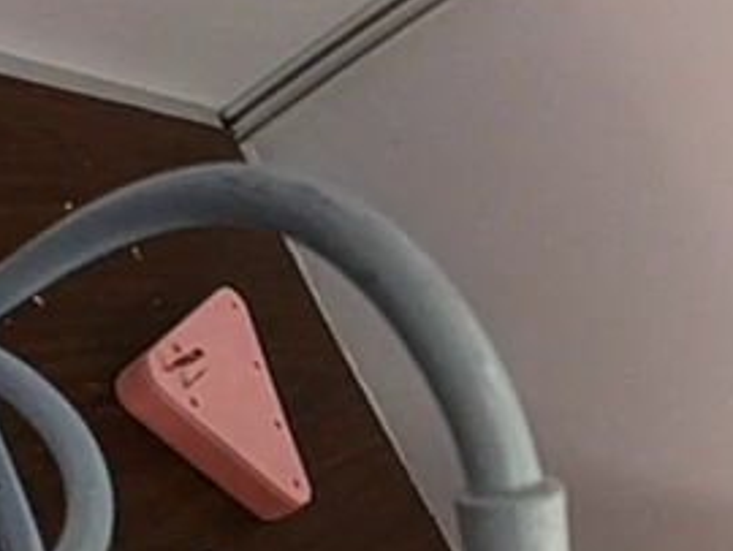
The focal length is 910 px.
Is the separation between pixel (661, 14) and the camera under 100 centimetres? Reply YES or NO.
YES.
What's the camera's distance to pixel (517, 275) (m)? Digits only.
0.768
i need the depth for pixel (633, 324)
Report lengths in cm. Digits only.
72.9
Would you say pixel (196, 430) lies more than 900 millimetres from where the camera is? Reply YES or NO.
NO.
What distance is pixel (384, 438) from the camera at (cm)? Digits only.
74.4
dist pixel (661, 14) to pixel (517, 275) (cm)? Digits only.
25.6
